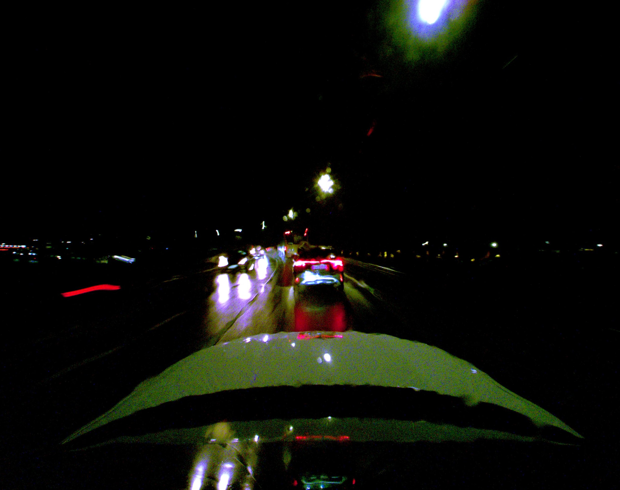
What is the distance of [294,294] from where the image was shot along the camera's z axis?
6.78m

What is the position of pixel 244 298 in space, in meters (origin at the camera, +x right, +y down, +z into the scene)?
(-2.06, 1.60, 6.79)

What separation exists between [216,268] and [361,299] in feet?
43.7

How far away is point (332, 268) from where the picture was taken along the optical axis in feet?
22.8

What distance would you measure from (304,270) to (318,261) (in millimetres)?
518

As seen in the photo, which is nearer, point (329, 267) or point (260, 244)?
point (329, 267)

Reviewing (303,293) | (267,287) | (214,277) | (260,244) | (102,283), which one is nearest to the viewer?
(102,283)

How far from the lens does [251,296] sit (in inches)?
276

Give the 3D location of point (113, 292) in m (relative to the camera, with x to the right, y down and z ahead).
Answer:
(-4.01, 0.95, 4.62)

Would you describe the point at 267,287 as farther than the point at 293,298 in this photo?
Yes

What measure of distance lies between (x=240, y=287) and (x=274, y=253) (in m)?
49.0

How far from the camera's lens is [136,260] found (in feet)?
45.0

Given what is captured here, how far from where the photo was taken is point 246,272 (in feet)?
50.1

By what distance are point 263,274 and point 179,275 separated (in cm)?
434

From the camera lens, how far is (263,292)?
25.6 feet

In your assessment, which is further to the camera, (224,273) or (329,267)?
(224,273)

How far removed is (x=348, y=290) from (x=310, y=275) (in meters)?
1.37

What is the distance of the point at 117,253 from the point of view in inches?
486

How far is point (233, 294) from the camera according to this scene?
295 inches

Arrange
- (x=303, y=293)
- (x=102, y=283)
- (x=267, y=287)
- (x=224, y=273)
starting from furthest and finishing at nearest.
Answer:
1. (x=224, y=273)
2. (x=267, y=287)
3. (x=303, y=293)
4. (x=102, y=283)

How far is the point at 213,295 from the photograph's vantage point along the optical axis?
7.36m

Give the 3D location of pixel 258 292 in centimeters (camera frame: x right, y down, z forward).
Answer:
(-186, 160, 771)

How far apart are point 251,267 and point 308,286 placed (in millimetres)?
10113
